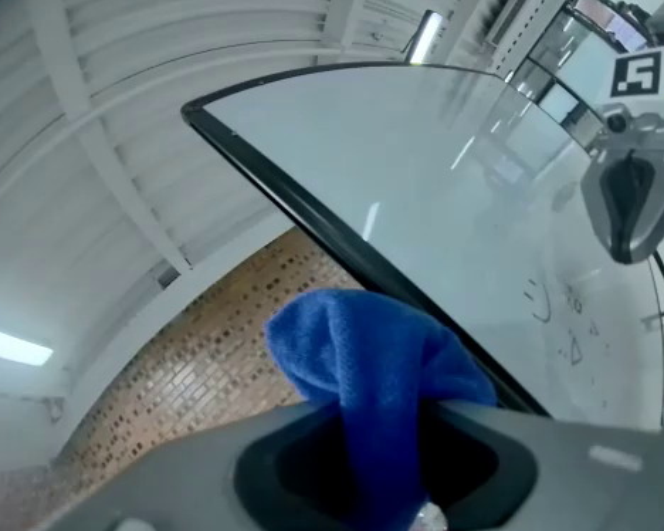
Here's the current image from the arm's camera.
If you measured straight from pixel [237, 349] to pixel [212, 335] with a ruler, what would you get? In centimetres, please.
roughly 22.4 centimetres

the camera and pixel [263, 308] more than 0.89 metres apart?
yes

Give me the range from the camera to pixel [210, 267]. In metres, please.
1.778 metres.

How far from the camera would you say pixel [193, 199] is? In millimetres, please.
Roughly 1596 millimetres from the viewpoint.

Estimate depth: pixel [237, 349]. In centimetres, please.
140.2 centimetres or so.

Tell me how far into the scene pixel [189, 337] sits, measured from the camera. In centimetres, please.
Roughly 141.8 centimetres.

